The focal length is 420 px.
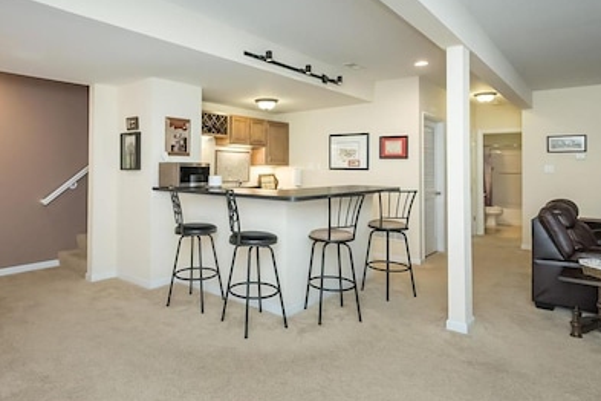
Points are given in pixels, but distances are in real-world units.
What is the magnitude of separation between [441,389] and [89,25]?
3.06 m

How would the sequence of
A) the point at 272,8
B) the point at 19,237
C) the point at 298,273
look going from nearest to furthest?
the point at 272,8 → the point at 298,273 → the point at 19,237

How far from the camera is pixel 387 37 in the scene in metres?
4.00

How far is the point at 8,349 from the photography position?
275 centimetres

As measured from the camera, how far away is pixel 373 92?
6.07m

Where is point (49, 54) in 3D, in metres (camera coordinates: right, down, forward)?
(-2.05, -1.19, 3.09)

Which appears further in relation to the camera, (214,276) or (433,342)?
(214,276)

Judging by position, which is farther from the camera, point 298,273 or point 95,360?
point 298,273

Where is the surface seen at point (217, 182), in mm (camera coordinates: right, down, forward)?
(-859, -186, 4268)

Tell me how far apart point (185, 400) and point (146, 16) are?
2439mm

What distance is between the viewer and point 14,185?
14.9ft

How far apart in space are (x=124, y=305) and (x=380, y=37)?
3.41 m

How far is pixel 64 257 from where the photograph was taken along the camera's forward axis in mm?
4937

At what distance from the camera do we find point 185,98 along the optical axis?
178 inches

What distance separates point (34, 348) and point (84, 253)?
7.57 ft

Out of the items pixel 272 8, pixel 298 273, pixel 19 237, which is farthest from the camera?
pixel 19 237

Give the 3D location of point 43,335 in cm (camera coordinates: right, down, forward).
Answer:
(-192, 101, 301)

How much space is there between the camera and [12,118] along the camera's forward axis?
14.7 ft

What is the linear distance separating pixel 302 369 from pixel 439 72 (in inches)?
166

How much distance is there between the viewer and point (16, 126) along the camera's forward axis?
4.50 meters

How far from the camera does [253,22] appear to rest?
3.47 metres

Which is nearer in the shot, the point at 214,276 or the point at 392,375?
the point at 392,375

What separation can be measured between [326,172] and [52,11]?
15.8 feet
